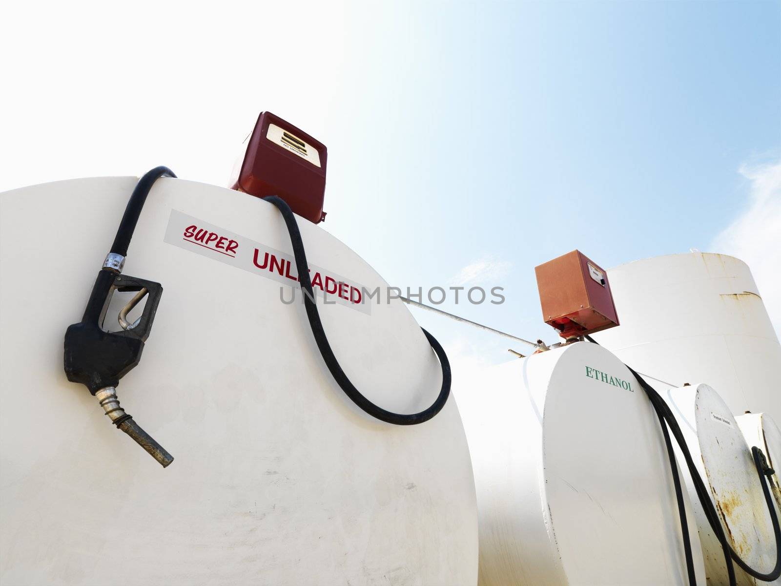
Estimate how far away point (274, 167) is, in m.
1.397
